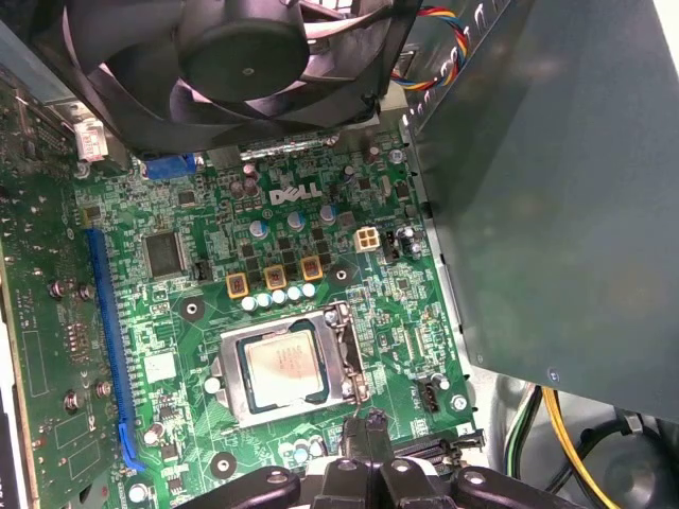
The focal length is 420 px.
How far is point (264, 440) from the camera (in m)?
0.200
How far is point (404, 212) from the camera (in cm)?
22.3
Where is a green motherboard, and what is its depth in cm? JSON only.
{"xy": [293, 239], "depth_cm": 21.4}
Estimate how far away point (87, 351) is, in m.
0.168
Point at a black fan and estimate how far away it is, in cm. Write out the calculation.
Position in the image: (183, 74)
Opposite edges: (70, 76), (388, 76)
Size in the image = 388 - 70 = 318 px
Physical size ≈ 9.4 cm
Distance from the camera = focal length · physical size / size in the image = 420 · 9.4 / 318 = 12.4 cm
